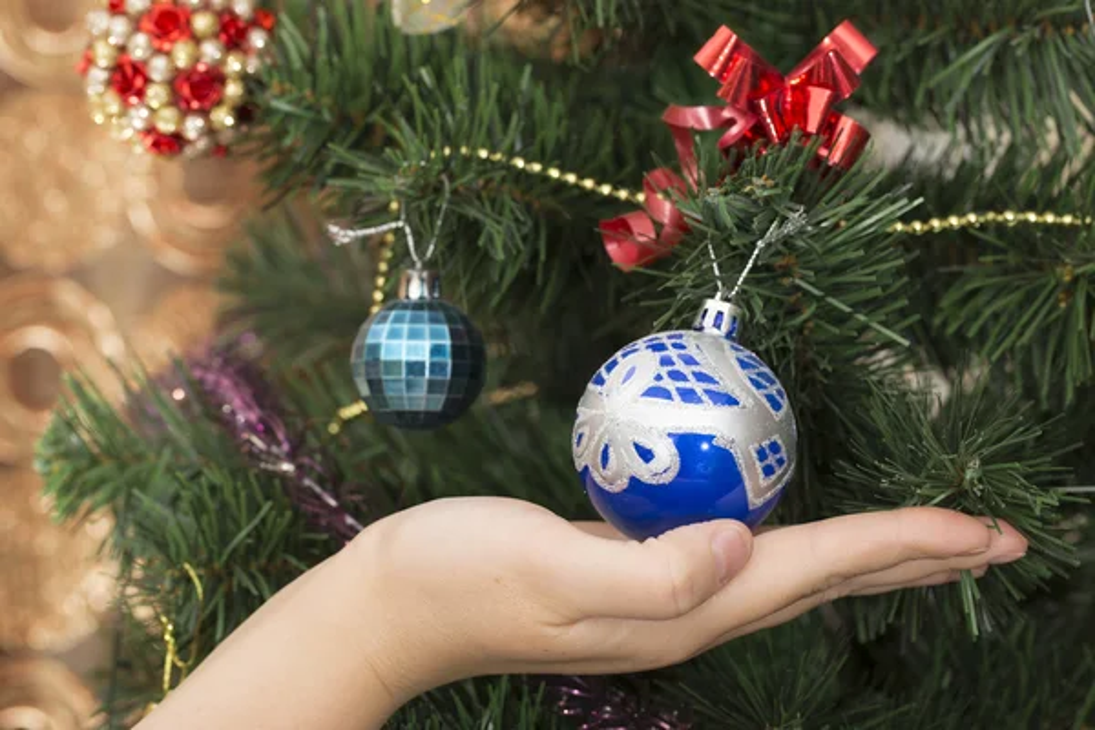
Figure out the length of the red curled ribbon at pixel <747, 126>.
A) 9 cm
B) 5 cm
A)
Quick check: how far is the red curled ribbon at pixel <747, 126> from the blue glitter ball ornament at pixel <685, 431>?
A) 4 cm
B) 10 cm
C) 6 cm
B)
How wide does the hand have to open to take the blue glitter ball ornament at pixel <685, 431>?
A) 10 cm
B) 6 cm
B)
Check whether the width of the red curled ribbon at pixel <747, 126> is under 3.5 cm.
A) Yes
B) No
B)
